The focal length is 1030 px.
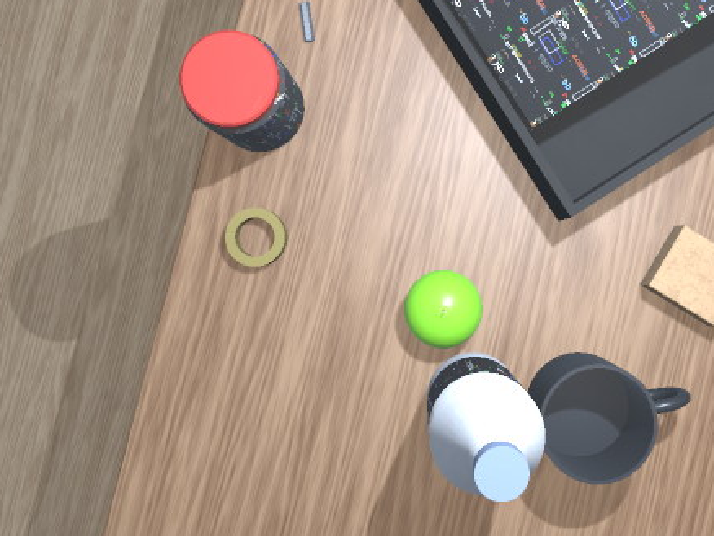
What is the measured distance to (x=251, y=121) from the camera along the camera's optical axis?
721 mm

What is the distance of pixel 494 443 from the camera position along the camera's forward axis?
22.43 inches

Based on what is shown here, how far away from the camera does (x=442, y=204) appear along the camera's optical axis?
2.826 feet

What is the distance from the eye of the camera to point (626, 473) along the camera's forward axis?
759 mm

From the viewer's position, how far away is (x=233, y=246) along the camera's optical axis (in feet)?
2.797

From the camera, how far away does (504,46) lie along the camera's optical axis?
76.7cm

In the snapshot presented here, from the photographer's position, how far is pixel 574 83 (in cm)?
75.8

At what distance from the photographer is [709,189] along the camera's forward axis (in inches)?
33.38

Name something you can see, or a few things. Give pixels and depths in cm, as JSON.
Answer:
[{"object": "mug", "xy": [599, 416], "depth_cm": 85.2}, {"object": "bottle", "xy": [483, 427], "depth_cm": 62.4}]

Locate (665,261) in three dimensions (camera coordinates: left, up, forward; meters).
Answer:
(-0.249, 0.005, 0.815)

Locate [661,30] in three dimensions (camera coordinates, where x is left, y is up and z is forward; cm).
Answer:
(-22.3, 17.5, 73.5)
